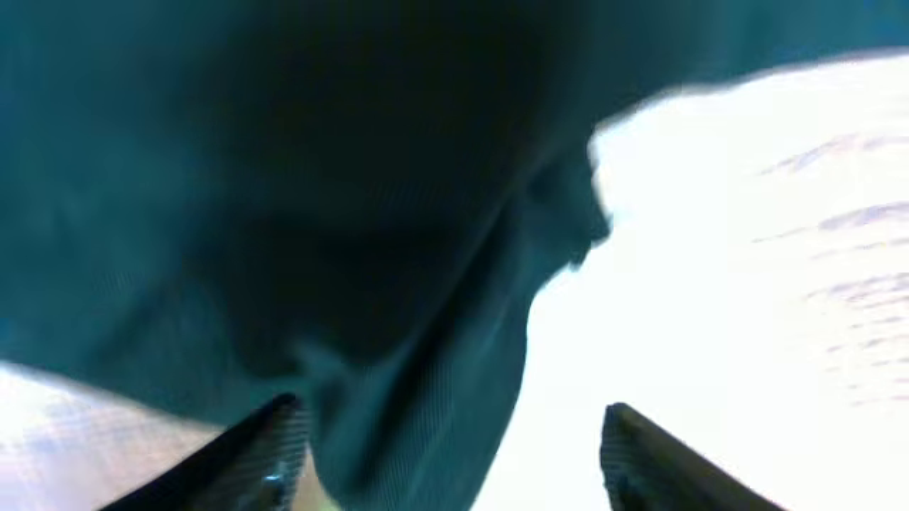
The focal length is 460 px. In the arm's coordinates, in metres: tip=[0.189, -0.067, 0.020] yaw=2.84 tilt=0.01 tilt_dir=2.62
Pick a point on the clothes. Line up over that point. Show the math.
Clothes: pixel (284, 185)
Spot straight below the gripper: (451, 355)
Gap right in the image ~ -0.037 m
Gap up in the image ~ 0.041 m
Image right, in the arm's axes = (cos(yaw), sin(yaw)) = (cos(2.84), sin(2.84)) = (-0.955, 0.297)
Image up, in the arm's axes = (-sin(yaw), cos(yaw)) = (-0.297, -0.955)
Move = gap right * image right + gap up * image up = -0.037 * (-0.955, 0.297) + 0.041 * (-0.297, -0.955) = (0.023, -0.050) m
Target = tip + move = (0.189, -0.067) + (0.023, -0.050) = (0.212, -0.117) m
Length of the move = sqrt(0.023**2 + (-0.050)**2) = 0.055 m
Already lined up (within 0.02 m)? 0.055 >= 0.02, so no
